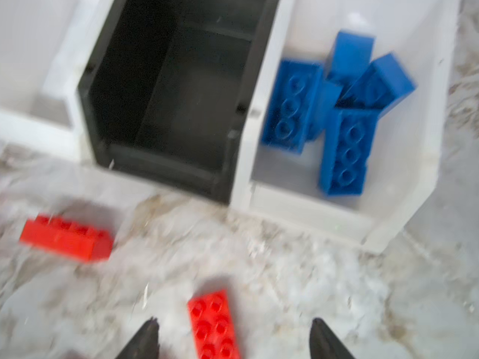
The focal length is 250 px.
If you removed whichever of the red lego at (211, 320) or the blue lego at (350, 123) is further right in the image, which would remain?
=> the red lego
Measured horizontally, which side edge of the photo is a shorter distance from the blue lego at (350, 123): left or right?
=> right
If the photo is revealed on screen with an upward wipe, which of the red lego at (211, 320) or the blue lego at (350, 123) shows up first?
=> the red lego
If you pan a magnifier downward starting at the photo's top edge, which of the red lego at (211, 320) or the blue lego at (350, 123) does it pass over first?
=> the blue lego
